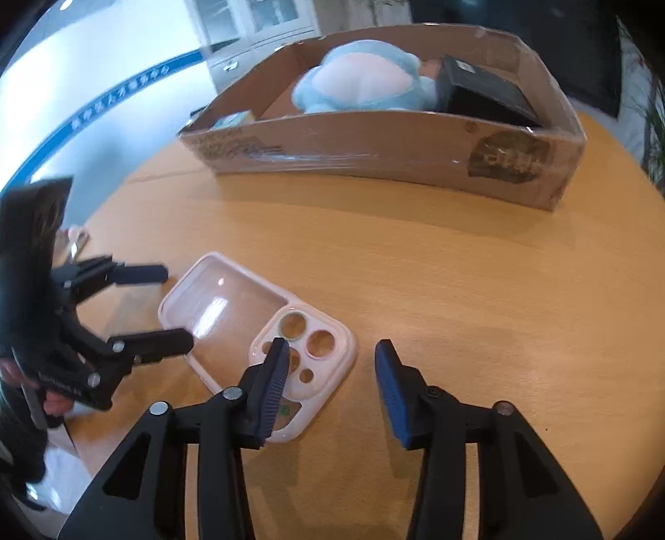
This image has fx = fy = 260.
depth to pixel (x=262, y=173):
33 centimeters.
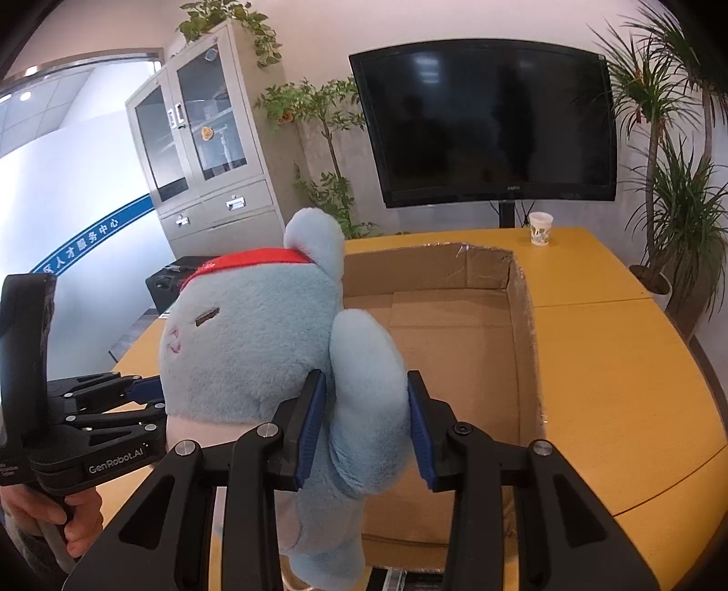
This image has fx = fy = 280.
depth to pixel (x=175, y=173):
109 centimeters.
